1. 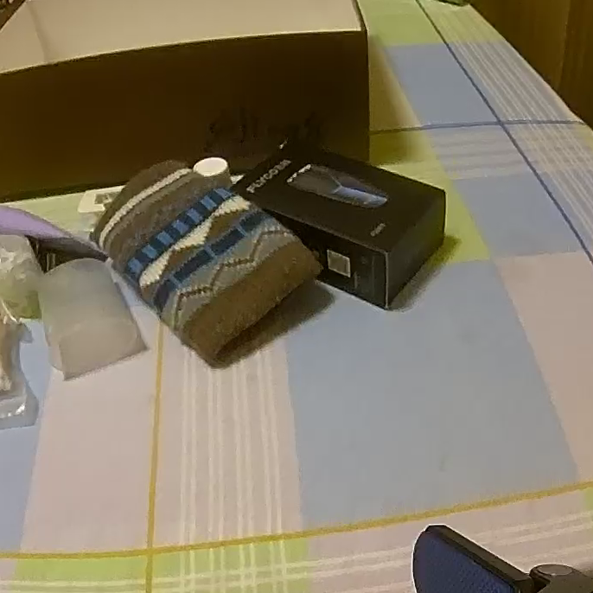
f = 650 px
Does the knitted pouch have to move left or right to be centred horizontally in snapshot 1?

right

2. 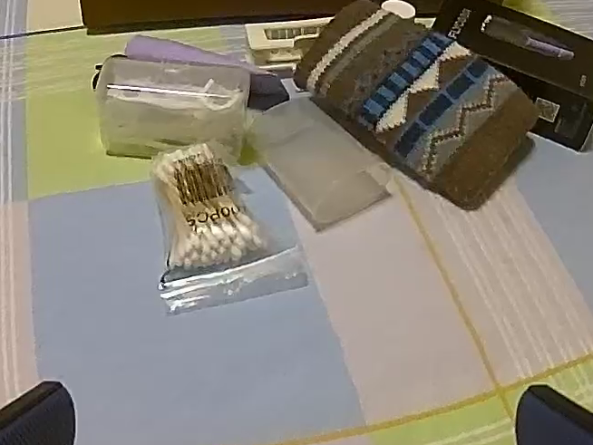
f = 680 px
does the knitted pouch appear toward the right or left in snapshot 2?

right

